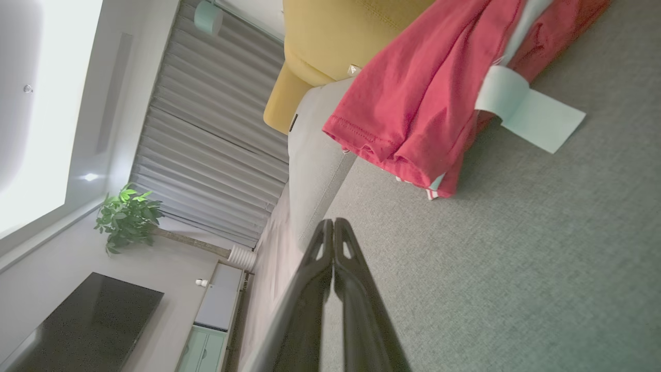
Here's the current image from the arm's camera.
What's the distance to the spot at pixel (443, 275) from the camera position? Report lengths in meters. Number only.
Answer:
0.17
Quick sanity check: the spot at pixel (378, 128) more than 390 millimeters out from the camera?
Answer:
No
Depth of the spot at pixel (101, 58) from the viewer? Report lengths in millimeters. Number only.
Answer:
2535
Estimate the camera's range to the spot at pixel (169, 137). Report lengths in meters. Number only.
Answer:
3.51
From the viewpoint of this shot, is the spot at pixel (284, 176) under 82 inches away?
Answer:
No
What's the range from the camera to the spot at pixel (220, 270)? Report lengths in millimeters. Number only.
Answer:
3010
